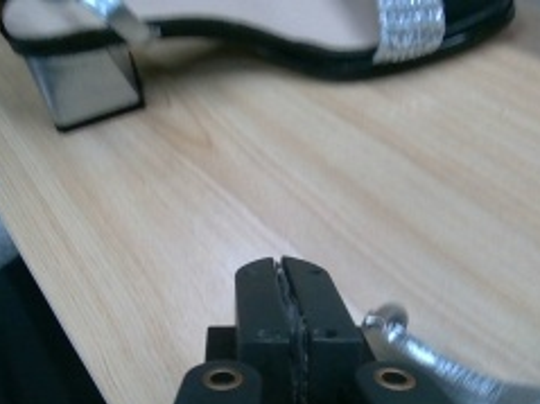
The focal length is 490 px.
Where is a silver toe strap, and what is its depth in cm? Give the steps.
Pixel: (419, 28)
Edge pixels: (380, 31), (443, 31)
Size in the image = 443 − 380 = 63 px
True size ≈ 2.9 cm
Depth = focal length × true size ÷ size in the image = 490 × 2.9 ÷ 63 = 22.6 cm
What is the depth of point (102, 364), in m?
0.179
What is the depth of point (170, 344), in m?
0.179
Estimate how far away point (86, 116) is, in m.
0.250
